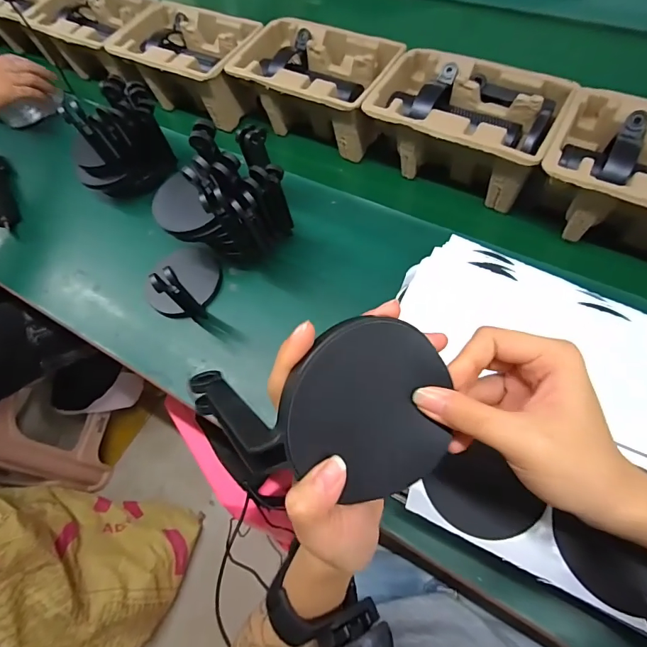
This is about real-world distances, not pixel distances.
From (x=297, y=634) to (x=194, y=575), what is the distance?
36.53 inches

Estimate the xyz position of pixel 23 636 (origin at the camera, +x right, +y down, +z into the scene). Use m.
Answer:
(-0.560, 0.580, 0.827)

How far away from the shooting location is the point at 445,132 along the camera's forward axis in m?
0.47

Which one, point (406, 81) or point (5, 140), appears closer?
point (406, 81)

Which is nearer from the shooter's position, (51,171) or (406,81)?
(406,81)

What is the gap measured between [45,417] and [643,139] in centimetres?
149.1

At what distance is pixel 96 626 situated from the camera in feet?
2.91

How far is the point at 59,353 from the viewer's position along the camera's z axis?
0.81m

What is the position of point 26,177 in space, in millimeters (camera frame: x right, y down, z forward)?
(-499, -248, 693)

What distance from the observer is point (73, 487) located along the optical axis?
111.1 cm

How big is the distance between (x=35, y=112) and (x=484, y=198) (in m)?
0.81

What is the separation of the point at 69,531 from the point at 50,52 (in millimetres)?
999

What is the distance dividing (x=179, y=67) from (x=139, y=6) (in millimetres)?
221

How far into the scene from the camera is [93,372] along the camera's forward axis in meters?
1.01

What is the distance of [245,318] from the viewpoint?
0.53 metres

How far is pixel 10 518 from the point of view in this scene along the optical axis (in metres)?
0.78

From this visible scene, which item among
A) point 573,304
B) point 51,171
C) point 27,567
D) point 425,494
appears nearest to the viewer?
point 425,494

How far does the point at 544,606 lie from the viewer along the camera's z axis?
1.197ft

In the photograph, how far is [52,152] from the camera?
0.73 metres

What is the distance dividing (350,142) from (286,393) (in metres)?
0.48

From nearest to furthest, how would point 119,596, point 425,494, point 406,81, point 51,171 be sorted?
point 425,494, point 406,81, point 51,171, point 119,596

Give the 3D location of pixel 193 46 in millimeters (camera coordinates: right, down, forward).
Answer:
(-215, -459, 662)

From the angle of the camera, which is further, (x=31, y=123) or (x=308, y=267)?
(x=31, y=123)
